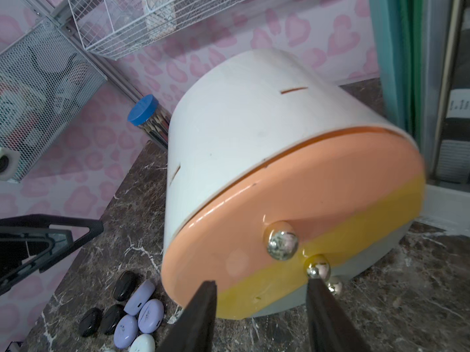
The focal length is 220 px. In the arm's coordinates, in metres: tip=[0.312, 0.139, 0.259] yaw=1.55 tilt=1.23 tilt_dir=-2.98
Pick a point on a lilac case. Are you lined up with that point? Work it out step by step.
Lilac case: at (145, 290)
Going straight down, the gripper lands at: (355, 346)
Offset right in the image ≈ -0.361 m
Offset up in the image ≈ 0.089 m
Image right, in the arm's axes = (cos(yaw), sin(yaw)) = (cos(1.55), sin(1.55)) = (0.021, 1.000)
Image up, in the arm's axes = (-sin(yaw), cos(yaw)) = (-1.000, 0.021)
Move = offset right · image right + offset up · image up = -0.361 · (0.021, 1.000) + 0.089 · (-1.000, 0.021) = (-0.097, -0.359) m
Goal = tip + move = (0.312, 0.139) + (-0.097, -0.359) = (0.215, -0.220) m
Distance to move = √((-0.097)² + (-0.359)²) = 0.372 m
Lined up (within 0.02 m)? 0.372 ≥ 0.02, so no
